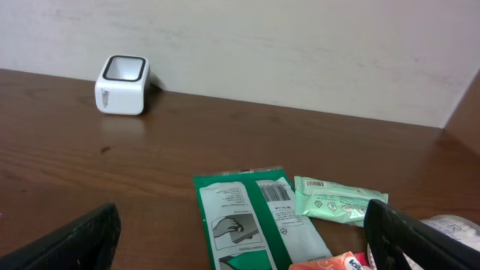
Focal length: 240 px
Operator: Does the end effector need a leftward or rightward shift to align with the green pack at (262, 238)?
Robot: right
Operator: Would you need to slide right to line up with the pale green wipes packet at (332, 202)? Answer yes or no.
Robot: yes
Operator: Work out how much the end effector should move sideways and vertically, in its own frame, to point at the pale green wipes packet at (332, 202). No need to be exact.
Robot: right: 12 centimetres; down: 14 centimetres
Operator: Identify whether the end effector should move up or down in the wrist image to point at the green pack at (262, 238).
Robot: down
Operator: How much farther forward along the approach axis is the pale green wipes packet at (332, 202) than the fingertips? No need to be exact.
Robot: 18 centimetres
